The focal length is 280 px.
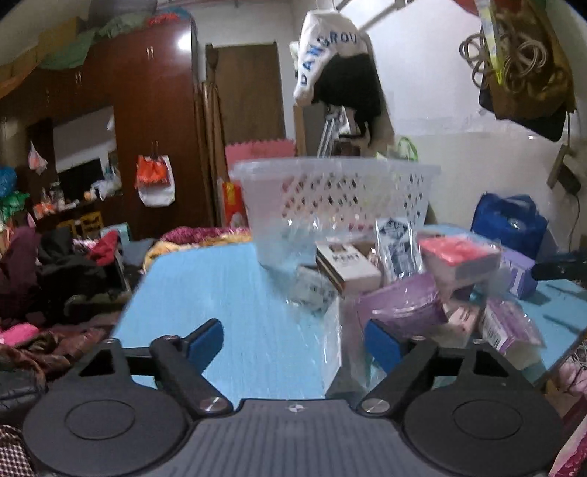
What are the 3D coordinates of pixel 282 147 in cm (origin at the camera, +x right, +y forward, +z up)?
(-11.4, 272.9, 94.6)

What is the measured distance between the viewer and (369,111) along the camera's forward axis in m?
1.297

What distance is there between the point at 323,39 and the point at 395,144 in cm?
65.3

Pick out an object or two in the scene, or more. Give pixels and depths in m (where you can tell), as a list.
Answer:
- purple film-wrapped pack (408, 304)
- light-blue tabletop (226, 301): 0.268 m
- pink-topped tissue pack (459, 260): 0.187 m
- clear plastic wrapper (330, 342)
- white perforated plastic laundry basket (337, 194): 0.312 m

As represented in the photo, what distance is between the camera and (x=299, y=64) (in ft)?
3.815

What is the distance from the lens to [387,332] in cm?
11.0

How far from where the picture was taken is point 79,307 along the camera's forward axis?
2.200ft

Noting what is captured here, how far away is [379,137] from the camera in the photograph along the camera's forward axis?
4.587ft

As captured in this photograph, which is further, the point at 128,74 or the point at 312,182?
the point at 128,74

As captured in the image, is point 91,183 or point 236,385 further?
point 91,183

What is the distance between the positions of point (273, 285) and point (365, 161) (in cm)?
17.2

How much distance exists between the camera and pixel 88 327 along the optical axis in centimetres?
68.3

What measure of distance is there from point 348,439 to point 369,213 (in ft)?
1.012

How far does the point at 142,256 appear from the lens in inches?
46.66

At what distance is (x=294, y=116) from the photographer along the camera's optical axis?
2.741m

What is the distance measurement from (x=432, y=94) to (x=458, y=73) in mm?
176

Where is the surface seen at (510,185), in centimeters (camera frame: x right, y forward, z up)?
(68.4, 65.9, 18.6)

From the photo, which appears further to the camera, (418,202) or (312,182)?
(418,202)
